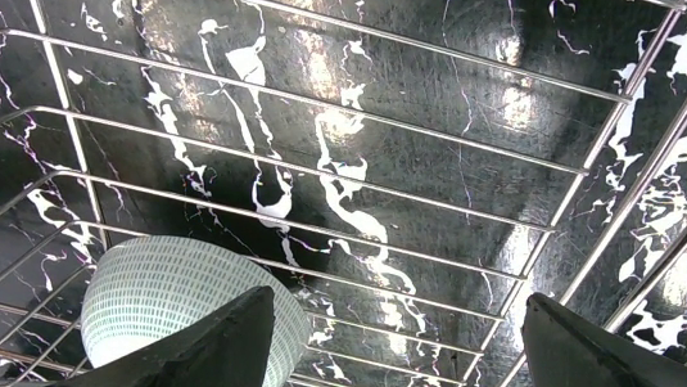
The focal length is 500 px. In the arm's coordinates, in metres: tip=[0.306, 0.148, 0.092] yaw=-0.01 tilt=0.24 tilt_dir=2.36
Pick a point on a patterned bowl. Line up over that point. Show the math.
Patterned bowl: pixel (154, 284)
Going straight down, the gripper lands at: (430, 154)
Gap right in the picture ≈ -0.111 m
Gap up in the picture ≈ -0.041 m
Picture right, in the arm's axes = (cos(yaw), sin(yaw)) = (cos(-0.01), sin(-0.01)) = (1.000, -0.010)
Picture up, in the arm's axes = (-sin(yaw), cos(yaw)) = (0.010, 1.000)
Move = gap right · picture right + gap up · picture up = -0.111 · (1.000, -0.010) + (-0.041) · (0.010, 1.000) = (-0.111, -0.040) m
New position = tip + move = (0.306, 0.148) + (-0.111, -0.040) = (0.195, 0.108) m
Distance to move = √((-0.111)² + (-0.040)²) = 0.118 m
Lined up before the move (within 0.02 m)? 0.118 ≥ 0.02, so no
